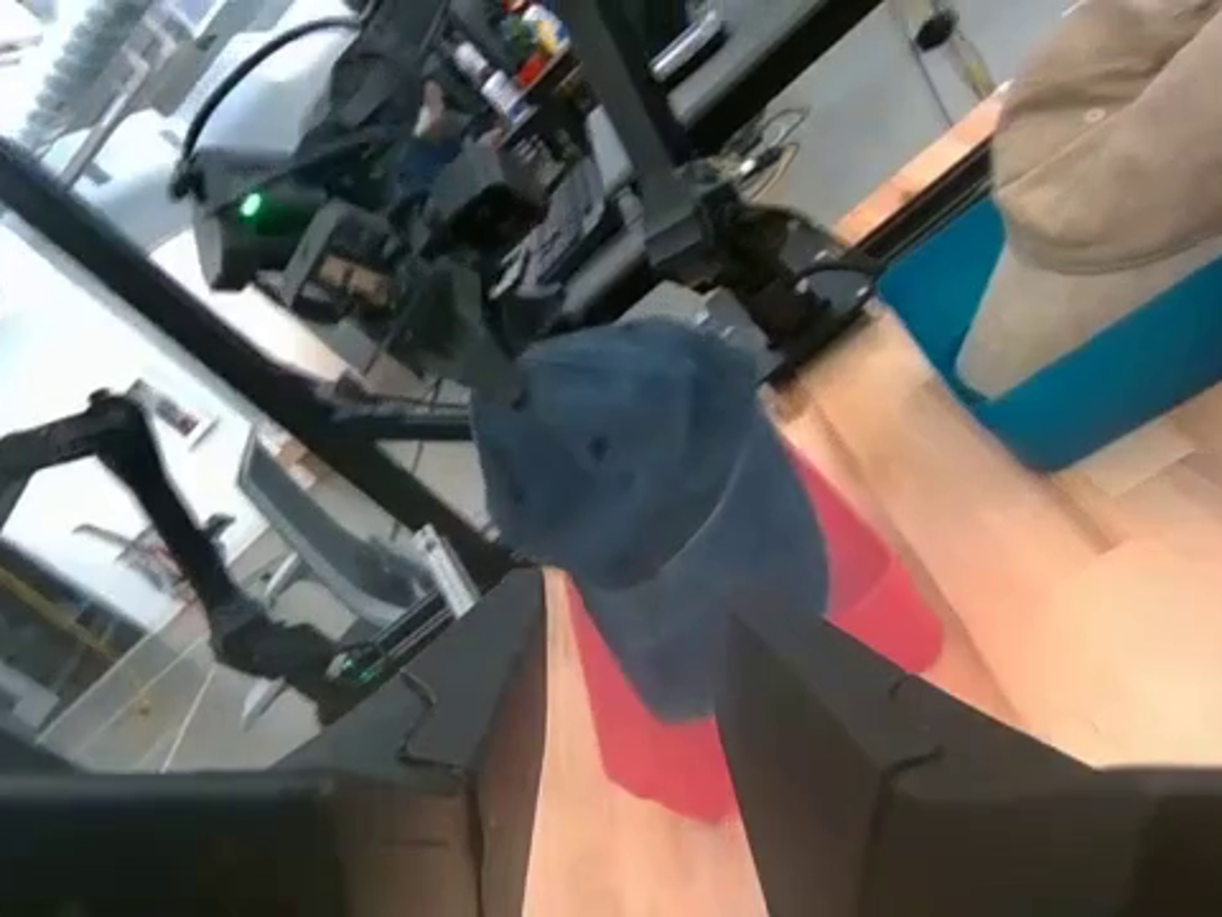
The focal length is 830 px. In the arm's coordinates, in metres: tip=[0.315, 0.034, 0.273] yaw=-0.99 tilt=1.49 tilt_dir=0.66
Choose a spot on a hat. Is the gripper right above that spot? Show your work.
Hat: at (1192, 103)
Where the gripper would land: below the picture
Gap right in the picture: about 0.219 m
Gap up in the picture: about 0.288 m
Picture right, in the arm's axes = (cos(yaw), sin(yaw)) = (cos(-0.99), sin(-0.99)) = (0.549, -0.836)
Picture up, in the arm's axes = (-sin(yaw), cos(yaw)) = (0.836, 0.549)
Move = gap right * picture right + gap up * picture up = 0.219 * (0.549, -0.836) + 0.288 * (0.836, 0.549) = (0.361, -0.025) m
Target = tip + move = (0.315, 0.034) + (0.361, -0.025) = (0.676, 0.009) m
Length of the move = sqrt(0.361^2 + (-0.025)^2) = 0.362 m
Lined up (within 0.02 m)? 0.362 >= 0.02, so no
